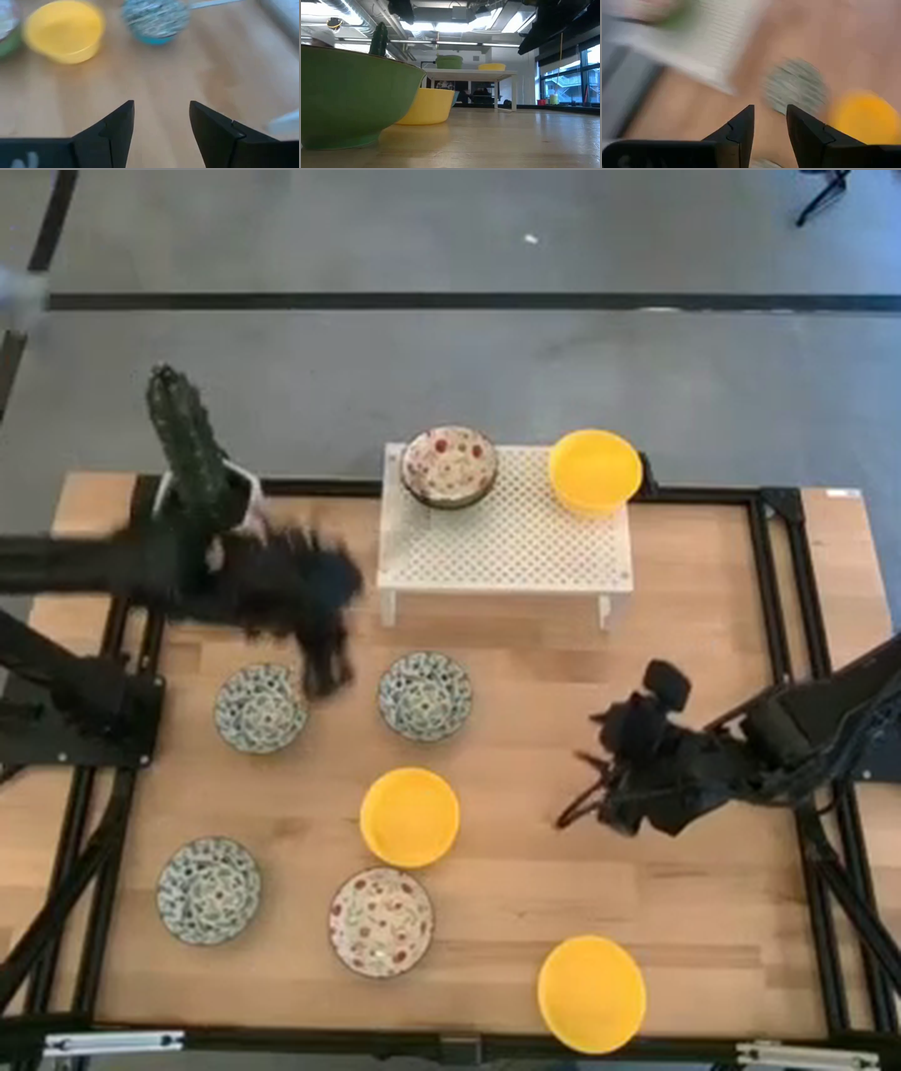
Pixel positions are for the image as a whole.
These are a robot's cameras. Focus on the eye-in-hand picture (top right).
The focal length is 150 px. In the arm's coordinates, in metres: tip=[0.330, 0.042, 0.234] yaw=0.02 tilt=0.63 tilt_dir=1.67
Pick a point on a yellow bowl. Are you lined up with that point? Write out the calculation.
Yellow bowl: pixel (863, 116)
Going straight down, the gripper lands at: (764, 124)
Error right in the image ≈ 0.206 m
Error up in the image ≈ 0.014 m
Image right, in the arm's axes = (cos(yaw), sin(yaw)) = (cos(0.02), sin(0.02)) = (1.000, 0.020)
Image up, in the arm's axes = (-sin(yaw), cos(yaw)) = (-0.020, 1.000)
Move = error right * image right + error up * image up = 0.206 * (1.000, 0.020) + 0.014 * (-0.020, 1.000) = (0.206, 0.018) m
Target = tip + move = (0.330, 0.042) + (0.206, 0.018) = (0.536, 0.060) m
Length of the move = sqrt(0.206^2 + 0.018^2) = 0.207 m
Lined up (within 0.02 m)? 0.207 >= 0.02, so no
